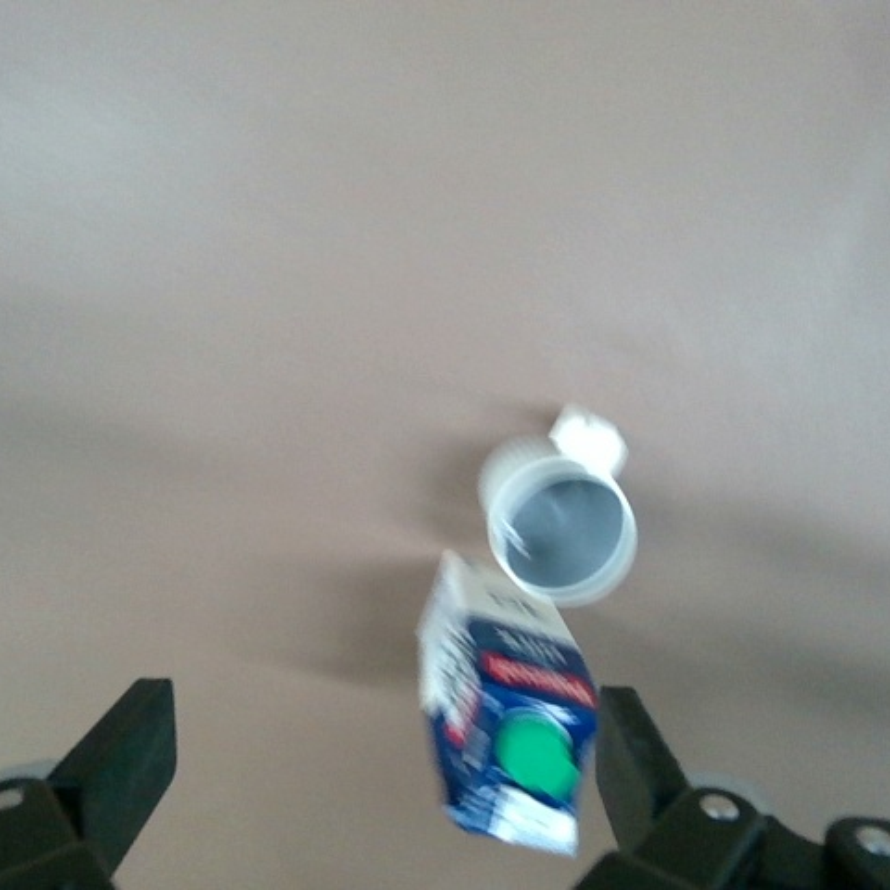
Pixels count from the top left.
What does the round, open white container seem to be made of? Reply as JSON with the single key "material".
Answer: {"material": "plastic"}
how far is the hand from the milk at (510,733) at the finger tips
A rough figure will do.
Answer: About 17 centimeters.
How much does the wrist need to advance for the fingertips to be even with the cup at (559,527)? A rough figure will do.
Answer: About 35 centimeters.
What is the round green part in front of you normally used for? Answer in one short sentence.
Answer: It is a cap used to close the package and keep its contents from spilling.
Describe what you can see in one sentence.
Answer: A white cup-like container and a small blue and white carton with a green cap are close together on a plain light surface, with my black gripper fingers at the bottom corners.
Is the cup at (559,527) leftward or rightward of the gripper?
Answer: Right.
